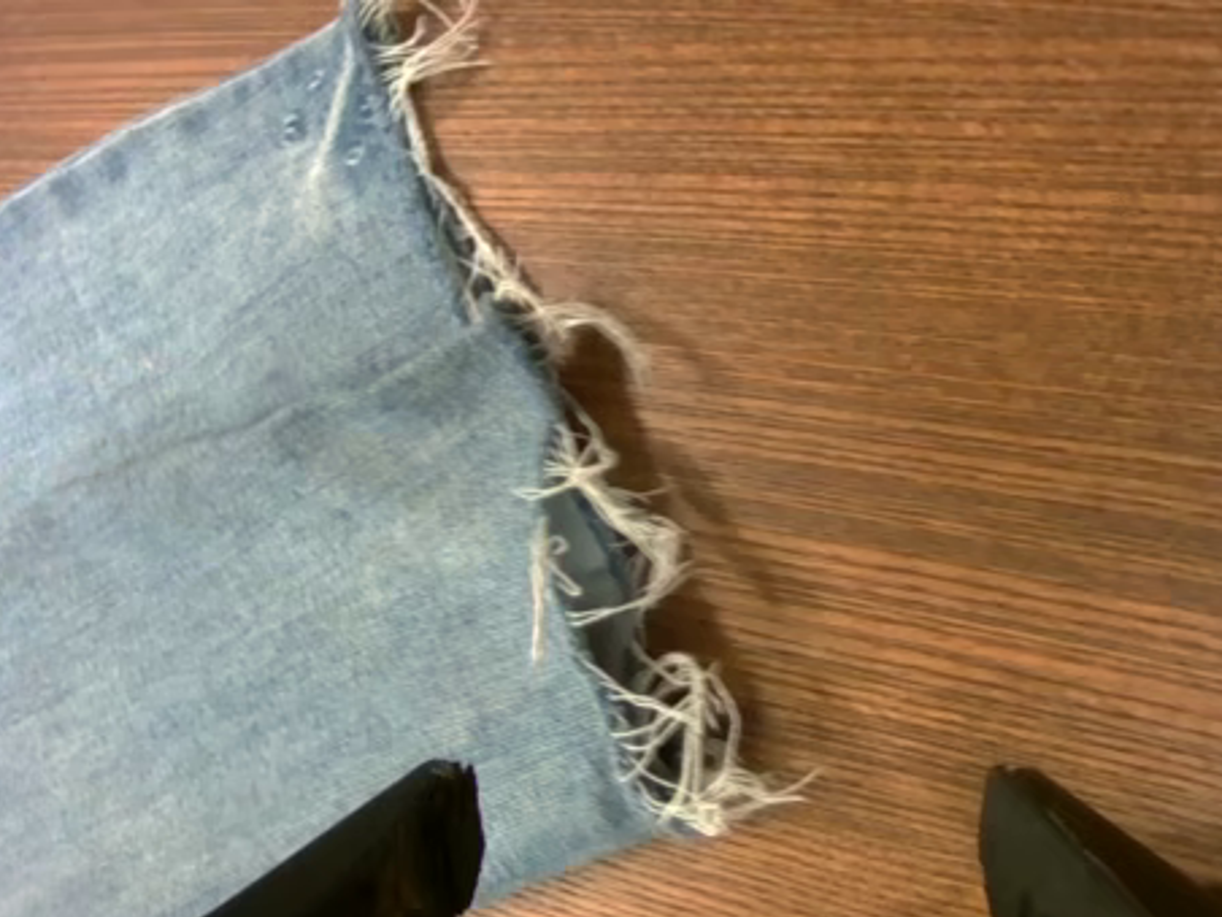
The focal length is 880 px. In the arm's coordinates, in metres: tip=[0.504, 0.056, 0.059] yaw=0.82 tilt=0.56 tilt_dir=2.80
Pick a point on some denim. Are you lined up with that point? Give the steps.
Denim: at (217, 420)
Spot straight below the gripper: (820, 705)
Gap right in the image ≈ -0.141 m
Gap up in the image ≈ 0.057 m
Image right, in the arm's axes = (cos(yaw), sin(yaw)) = (cos(0.82), sin(0.82)) = (0.682, 0.731)
Image up, in the arm's axes = (-sin(yaw), cos(yaw)) = (-0.731, 0.682)
Move = gap right × image right + gap up × image up = -0.141 × (0.682, 0.731) + 0.057 × (-0.731, 0.682) = (-0.138, -0.064) m
Goal = tip + move = (0.504, 0.056) + (-0.138, -0.064) = (0.366, -0.008) m
Distance to move = √((-0.138)² + (-0.064)²) = 0.152 m
Lined up (within 0.02 m)? 0.152 ≥ 0.02, so no
